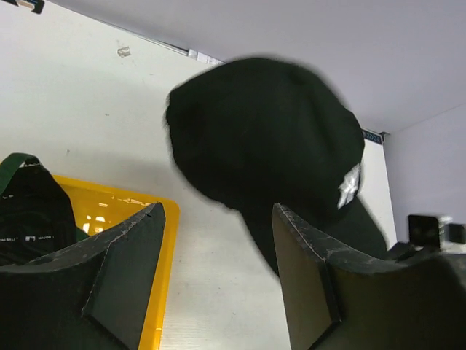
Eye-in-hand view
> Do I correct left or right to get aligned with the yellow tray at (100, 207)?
left
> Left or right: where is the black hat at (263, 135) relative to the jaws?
right
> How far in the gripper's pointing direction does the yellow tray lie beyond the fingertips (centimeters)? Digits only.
18.5
